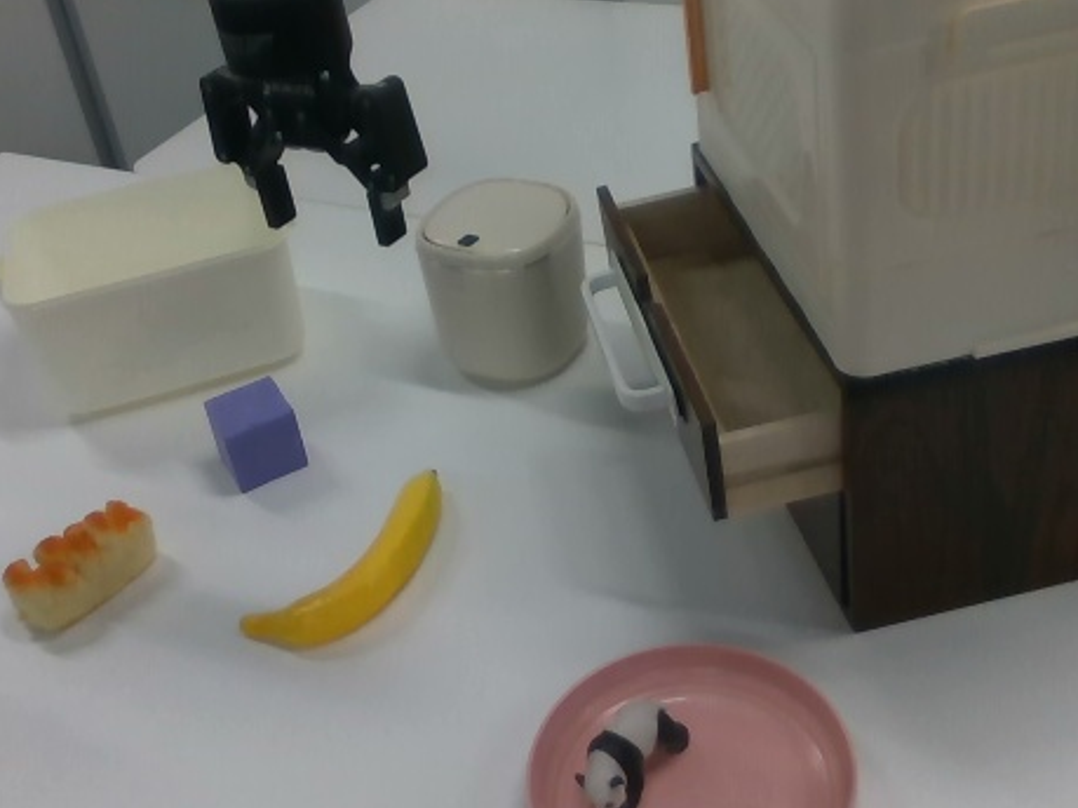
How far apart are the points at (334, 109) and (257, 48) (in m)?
0.057
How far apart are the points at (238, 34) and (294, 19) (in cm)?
3.4
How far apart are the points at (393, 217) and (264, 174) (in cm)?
10.2
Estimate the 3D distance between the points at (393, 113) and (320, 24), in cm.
6.4
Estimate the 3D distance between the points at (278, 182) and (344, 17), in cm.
13.3
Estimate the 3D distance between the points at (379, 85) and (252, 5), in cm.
8.2
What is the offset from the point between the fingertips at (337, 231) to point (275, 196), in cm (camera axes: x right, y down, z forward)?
-4.1, -2.3, 1.2
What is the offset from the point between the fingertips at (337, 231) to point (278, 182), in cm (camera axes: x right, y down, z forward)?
-3.9, -3.2, 1.2
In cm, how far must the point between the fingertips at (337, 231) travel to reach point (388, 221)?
5.4
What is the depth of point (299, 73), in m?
0.811
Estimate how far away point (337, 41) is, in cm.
81.9
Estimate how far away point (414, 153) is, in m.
0.840
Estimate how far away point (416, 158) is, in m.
0.841
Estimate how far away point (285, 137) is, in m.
0.864
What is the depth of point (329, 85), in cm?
82.4
